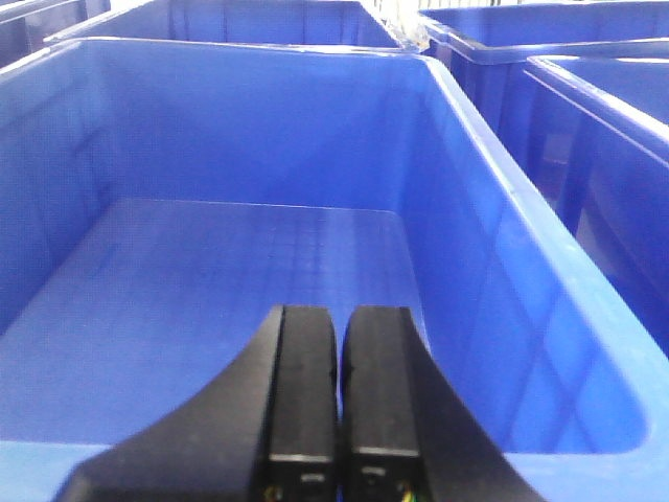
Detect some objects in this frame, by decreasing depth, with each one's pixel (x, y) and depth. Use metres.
- blue plastic bin: [491, 24]; 0.831 m
- blue plastic bin: [158, 200]; 0.526 m
- blue plastic bin: [597, 149]; 0.385 m

